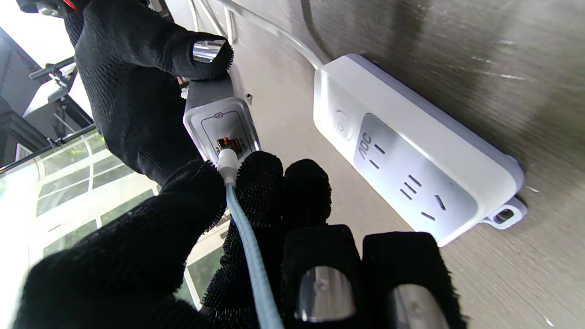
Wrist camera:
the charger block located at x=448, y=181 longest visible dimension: 11.8 cm
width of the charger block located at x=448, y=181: 5.0 cm
